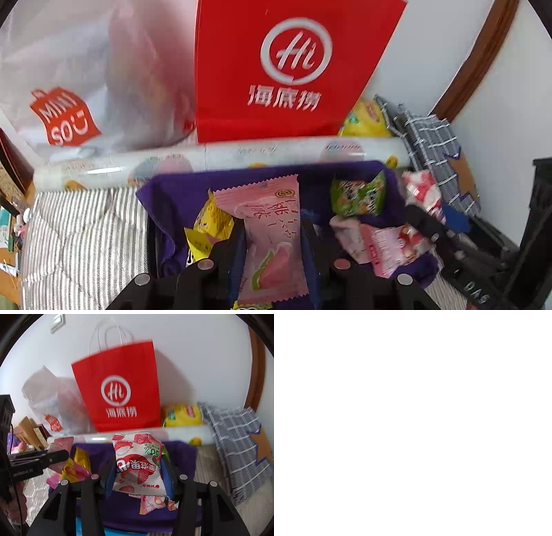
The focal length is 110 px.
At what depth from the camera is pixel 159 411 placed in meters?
0.283

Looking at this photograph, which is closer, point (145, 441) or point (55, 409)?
point (145, 441)

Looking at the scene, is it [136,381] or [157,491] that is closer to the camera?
[157,491]

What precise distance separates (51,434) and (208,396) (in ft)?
2.240

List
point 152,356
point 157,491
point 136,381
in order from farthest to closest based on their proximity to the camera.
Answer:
point 136,381 > point 152,356 > point 157,491

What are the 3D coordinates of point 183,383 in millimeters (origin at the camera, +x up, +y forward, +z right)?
(164, 321, 153)

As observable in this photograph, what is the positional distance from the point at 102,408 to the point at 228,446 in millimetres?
354

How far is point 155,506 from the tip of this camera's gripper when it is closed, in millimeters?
96

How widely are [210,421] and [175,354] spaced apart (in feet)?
0.778

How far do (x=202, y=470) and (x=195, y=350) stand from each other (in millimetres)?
361

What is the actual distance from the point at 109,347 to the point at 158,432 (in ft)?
1.011

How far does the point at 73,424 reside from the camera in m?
0.321

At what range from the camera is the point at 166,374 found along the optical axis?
307mm

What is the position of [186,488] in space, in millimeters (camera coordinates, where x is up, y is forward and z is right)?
(-42, 62, 34)

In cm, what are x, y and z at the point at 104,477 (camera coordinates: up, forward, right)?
(-3.8, 7.6, -2.8)

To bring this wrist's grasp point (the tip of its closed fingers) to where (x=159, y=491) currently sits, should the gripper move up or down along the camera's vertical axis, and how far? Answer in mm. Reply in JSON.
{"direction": "down", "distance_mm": 27}

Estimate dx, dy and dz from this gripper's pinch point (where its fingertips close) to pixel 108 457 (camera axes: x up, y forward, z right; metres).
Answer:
(-0.039, 0.152, -0.087)

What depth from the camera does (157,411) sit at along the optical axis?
281 millimetres

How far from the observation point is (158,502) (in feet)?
0.459

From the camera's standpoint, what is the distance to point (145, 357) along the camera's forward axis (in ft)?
0.621

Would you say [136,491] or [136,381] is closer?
[136,491]

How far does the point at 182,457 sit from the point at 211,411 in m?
0.155

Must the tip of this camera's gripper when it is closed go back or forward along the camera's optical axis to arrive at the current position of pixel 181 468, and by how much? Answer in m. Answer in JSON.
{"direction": "forward", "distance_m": 0.081}

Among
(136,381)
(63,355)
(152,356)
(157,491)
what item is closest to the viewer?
(157,491)

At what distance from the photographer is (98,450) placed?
292 millimetres

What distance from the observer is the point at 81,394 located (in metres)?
0.271

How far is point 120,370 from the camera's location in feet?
0.716
